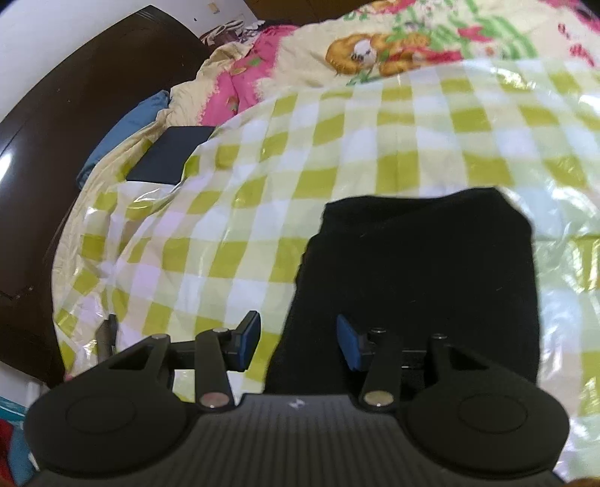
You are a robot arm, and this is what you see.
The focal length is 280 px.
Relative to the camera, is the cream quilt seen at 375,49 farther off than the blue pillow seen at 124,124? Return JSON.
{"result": false}
